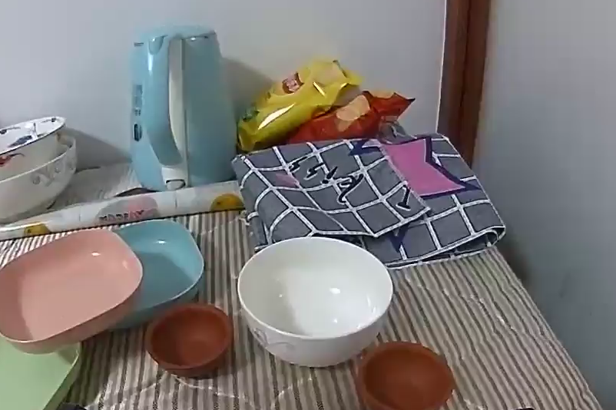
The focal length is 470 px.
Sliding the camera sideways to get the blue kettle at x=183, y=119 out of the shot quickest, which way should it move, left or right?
Right
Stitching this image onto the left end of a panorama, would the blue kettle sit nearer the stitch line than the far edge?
No
